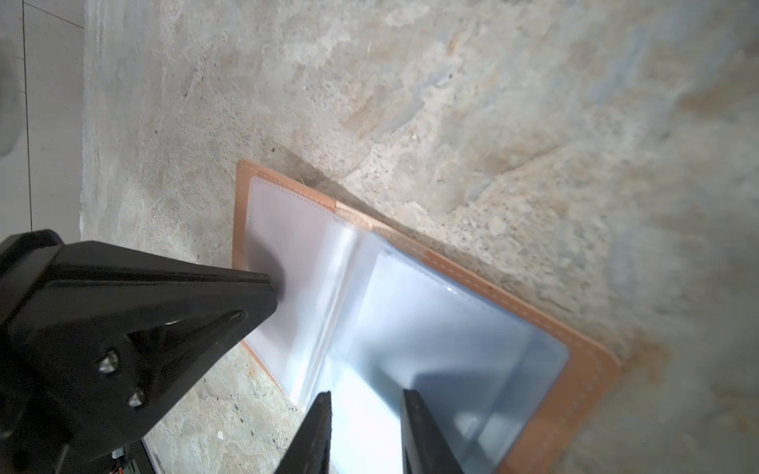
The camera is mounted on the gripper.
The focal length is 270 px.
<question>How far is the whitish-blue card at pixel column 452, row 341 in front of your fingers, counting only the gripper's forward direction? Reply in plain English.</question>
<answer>0.7 centimeters.</answer>
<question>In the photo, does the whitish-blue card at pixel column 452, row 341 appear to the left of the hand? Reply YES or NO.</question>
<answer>NO</answer>
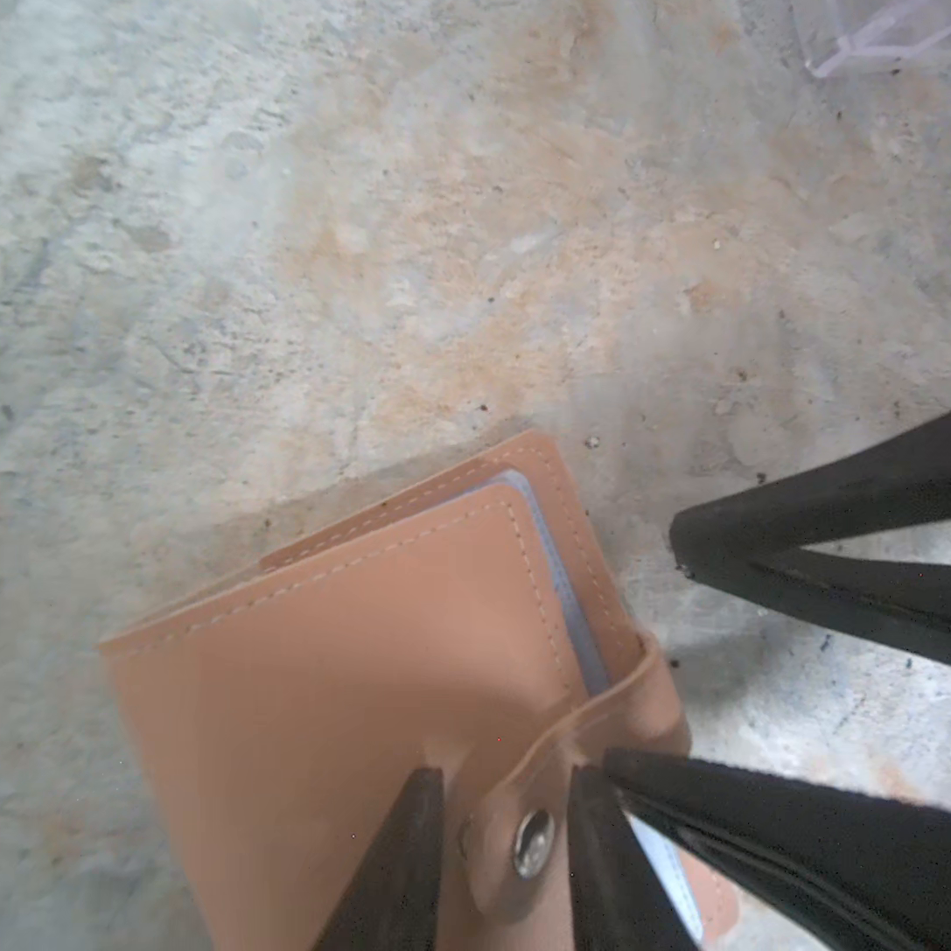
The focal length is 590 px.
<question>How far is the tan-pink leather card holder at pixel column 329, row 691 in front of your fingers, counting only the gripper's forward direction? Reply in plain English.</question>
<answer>1.4 centimeters.</answer>
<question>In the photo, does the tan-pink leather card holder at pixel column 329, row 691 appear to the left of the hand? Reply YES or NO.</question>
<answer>YES</answer>
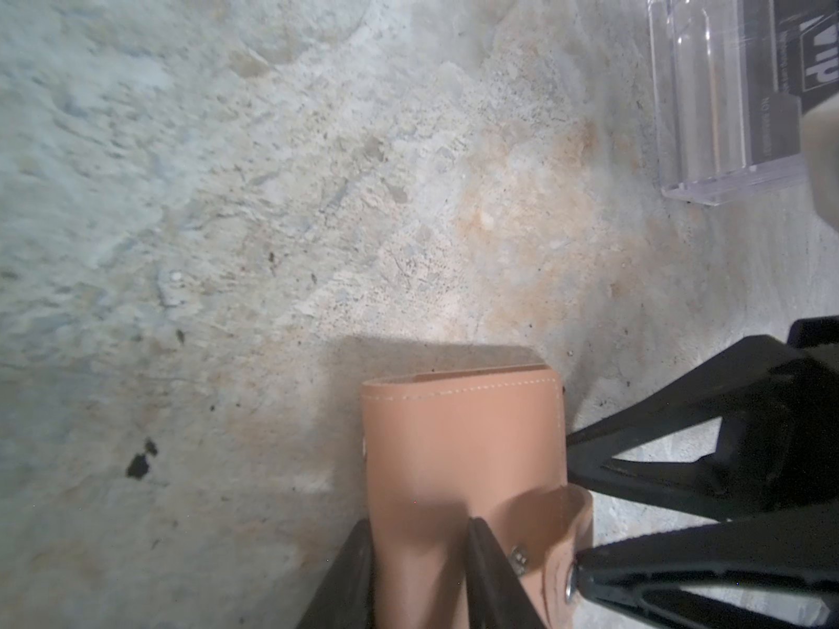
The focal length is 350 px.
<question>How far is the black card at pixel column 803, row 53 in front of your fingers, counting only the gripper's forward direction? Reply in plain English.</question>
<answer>14.1 centimeters.</answer>
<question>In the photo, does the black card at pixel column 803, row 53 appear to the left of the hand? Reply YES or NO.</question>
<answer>NO</answer>
